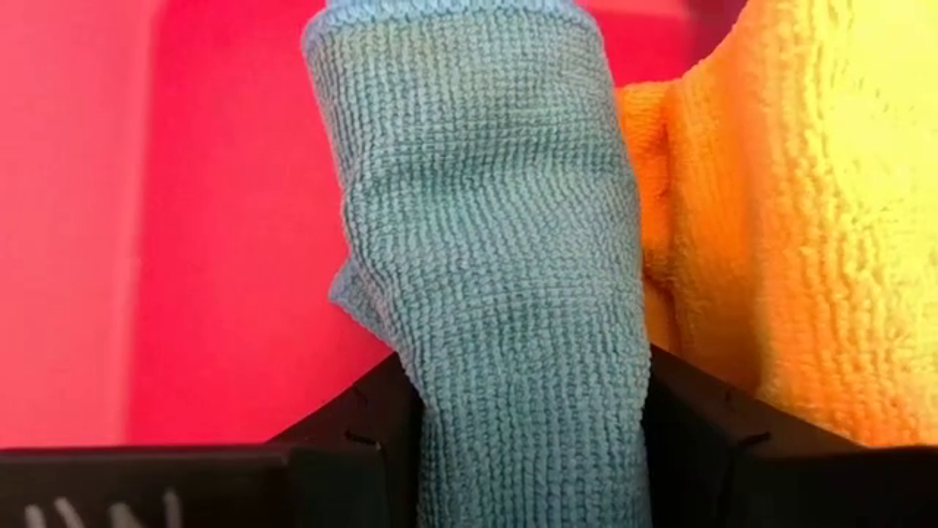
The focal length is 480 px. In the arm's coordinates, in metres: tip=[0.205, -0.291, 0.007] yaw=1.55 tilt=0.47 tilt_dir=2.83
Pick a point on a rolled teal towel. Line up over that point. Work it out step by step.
Rolled teal towel: pixel (484, 220)
Spot straight below the gripper: (516, 351)
Offset right in the picture ≈ -0.013 m
Offset up in the picture ≈ 0.024 m
Picture right, in the arm's axes = (cos(yaw), sin(yaw)) = (cos(1.55), sin(1.55)) = (0.021, 1.000)
Picture up, in the arm's axes = (-sin(yaw), cos(yaw)) = (-1.000, 0.021)
Move = offset right × picture right + offset up × picture up = -0.013 × (0.021, 1.000) + 0.024 × (-1.000, 0.021) = (-0.024, -0.012) m
Goal = tip + move = (0.205, -0.291) + (-0.024, -0.012) = (0.181, -0.303) m
Length of the move = √((-0.024)² + (-0.012)²) = 0.027 m
Already lined up (within 0.02 m)? 0.027 ≥ 0.02, so no
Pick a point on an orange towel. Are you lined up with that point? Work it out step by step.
Orange towel: pixel (792, 220)
Spot straight below the gripper: (516, 351)
Offset right in the picture ≈ 0.028 m
Offset up in the picture ≈ 0.022 m
Picture right, in the arm's axes = (cos(yaw), sin(yaw)) = (cos(1.55), sin(1.55)) = (0.021, 1.000)
Picture up, in the arm's axes = (-sin(yaw), cos(yaw)) = (-1.000, 0.021)
Move = offset right × picture right + offset up × picture up = 0.028 × (0.021, 1.000) + 0.022 × (-1.000, 0.021) = (-0.021, 0.028) m
Goal = tip + move = (0.205, -0.291) + (-0.021, 0.028) = (0.184, -0.263) m
Length of the move = √((-0.021)² + 0.028²) = 0.035 m
Lined up (within 0.02 m)? 0.035 ≥ 0.02, so no
